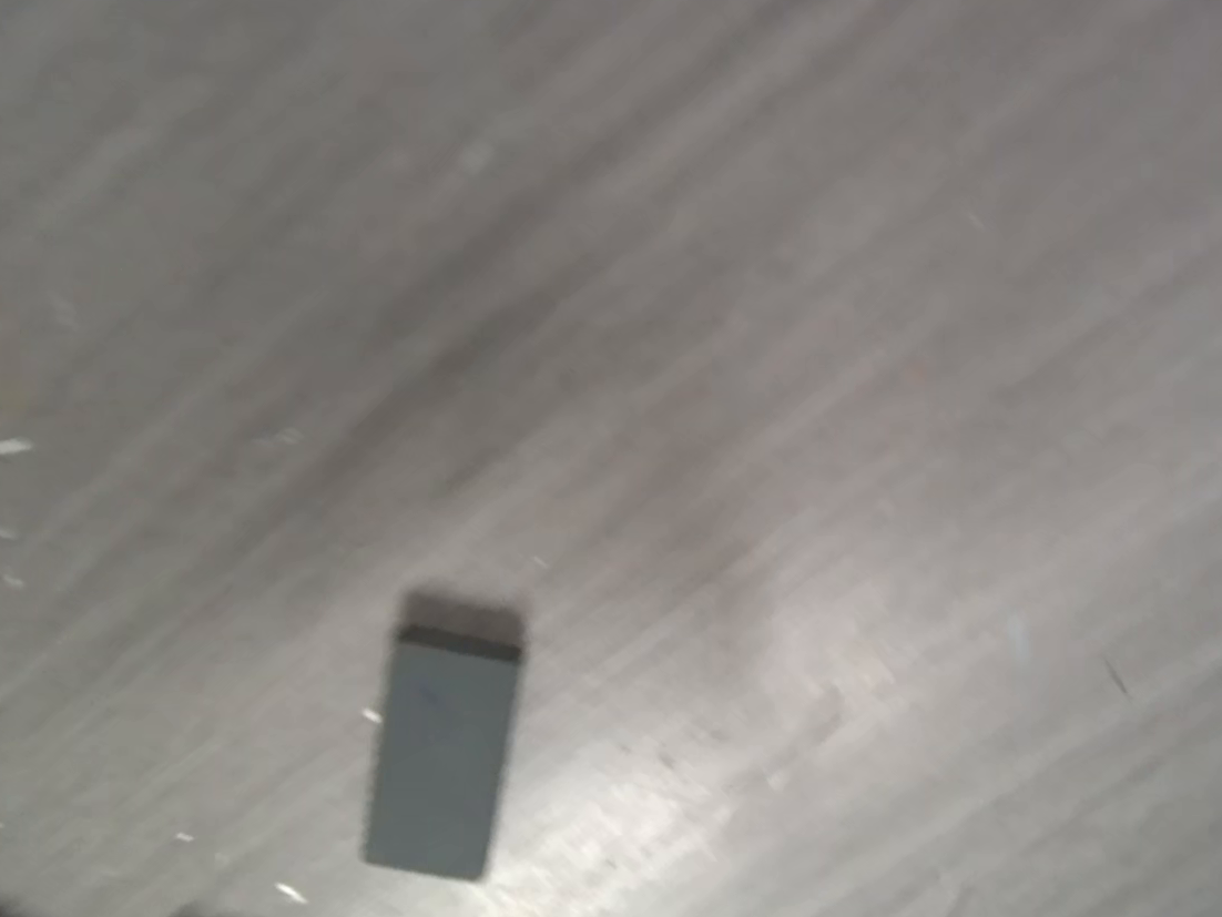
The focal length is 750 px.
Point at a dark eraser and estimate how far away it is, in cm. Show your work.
Location: (445, 753)
Edges: (422, 872), (459, 639)
Span in pixels = sqrt((459 - 422)^2 + (872 - 639)^2) = 236 px
Real span ≈ 4.7 cm
Depth = focal length * real span / span in pixels = 750 * 4.7 / 236 = 14.9 cm
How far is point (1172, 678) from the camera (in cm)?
15.1
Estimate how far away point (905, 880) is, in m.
0.160
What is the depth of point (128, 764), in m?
0.154
